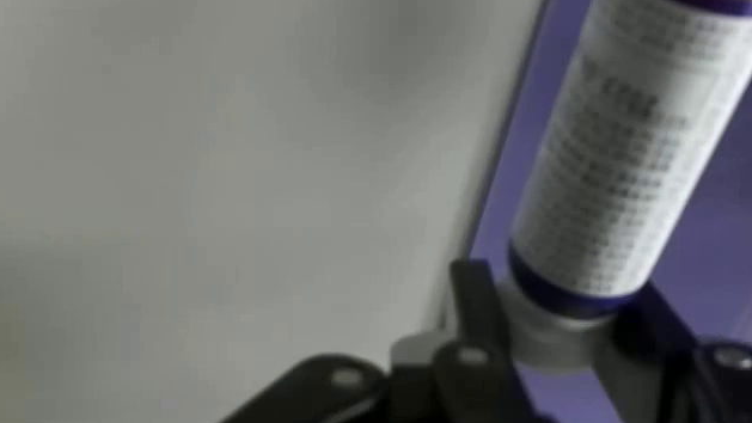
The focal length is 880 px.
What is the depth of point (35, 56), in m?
0.203
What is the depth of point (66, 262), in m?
0.244
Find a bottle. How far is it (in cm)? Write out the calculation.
Pixel: (648, 128)
Endpoints: (553, 105), (704, 171)
Span in the image = √((704 - 553)² + (171 - 105)²) = 165 px
True span ≈ 2.5 cm
Distance from the camera = focal length · true span / span in the image = 880 · 2.5 / 165 = 13.3 cm
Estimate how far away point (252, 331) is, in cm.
25.6
